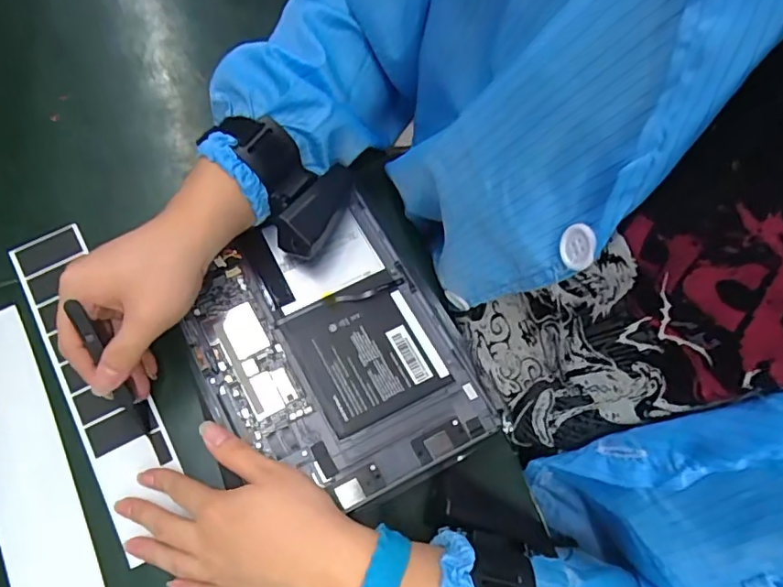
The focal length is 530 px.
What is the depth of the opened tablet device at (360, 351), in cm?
38.0
